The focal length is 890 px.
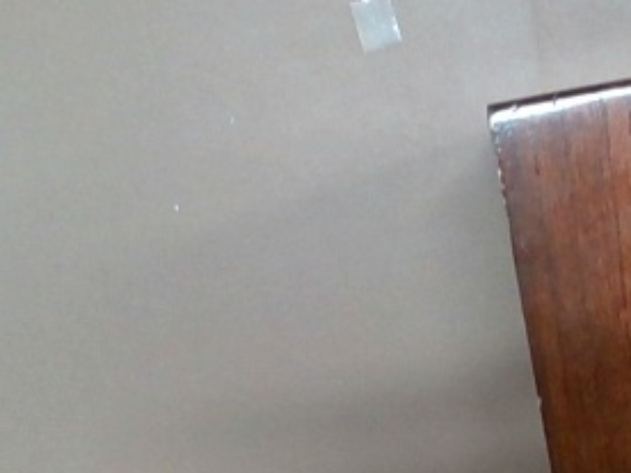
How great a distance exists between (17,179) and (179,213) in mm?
104

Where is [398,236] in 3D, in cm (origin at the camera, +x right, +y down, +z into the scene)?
(5.2, 0.0, 53.9)

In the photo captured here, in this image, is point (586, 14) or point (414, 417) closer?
point (586, 14)

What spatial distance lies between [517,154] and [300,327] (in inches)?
10.39

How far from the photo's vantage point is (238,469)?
1.865 feet

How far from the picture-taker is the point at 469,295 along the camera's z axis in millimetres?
532

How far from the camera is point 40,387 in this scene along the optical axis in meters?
0.59

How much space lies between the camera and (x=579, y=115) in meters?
0.31

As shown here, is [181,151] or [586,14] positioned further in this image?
[181,151]

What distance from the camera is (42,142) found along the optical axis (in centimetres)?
58.0

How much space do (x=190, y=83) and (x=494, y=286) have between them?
221 millimetres

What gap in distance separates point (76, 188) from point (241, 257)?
0.11 m

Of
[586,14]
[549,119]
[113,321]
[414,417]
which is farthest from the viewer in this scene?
[113,321]

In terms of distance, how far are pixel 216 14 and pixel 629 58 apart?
0.25 metres

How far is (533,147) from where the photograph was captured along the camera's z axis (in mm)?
318

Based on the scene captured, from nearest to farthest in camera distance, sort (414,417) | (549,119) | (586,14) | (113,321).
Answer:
1. (549,119)
2. (586,14)
3. (414,417)
4. (113,321)

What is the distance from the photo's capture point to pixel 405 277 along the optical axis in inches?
21.24

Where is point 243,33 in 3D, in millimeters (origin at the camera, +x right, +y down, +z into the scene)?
(-41, -121, 550)

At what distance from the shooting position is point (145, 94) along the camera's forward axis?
565mm

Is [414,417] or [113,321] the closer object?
[414,417]

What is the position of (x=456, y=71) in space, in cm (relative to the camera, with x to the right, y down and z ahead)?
(8.4, -9.8, 52.5)

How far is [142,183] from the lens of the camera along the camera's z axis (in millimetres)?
569

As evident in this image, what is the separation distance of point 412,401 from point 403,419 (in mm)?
13
